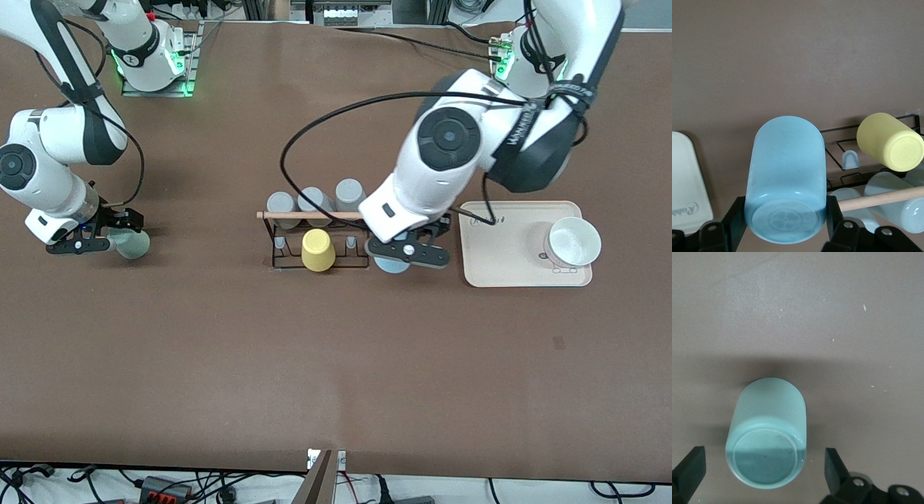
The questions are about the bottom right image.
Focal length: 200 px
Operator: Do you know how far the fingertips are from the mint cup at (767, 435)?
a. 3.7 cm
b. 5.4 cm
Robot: a. 3.7 cm
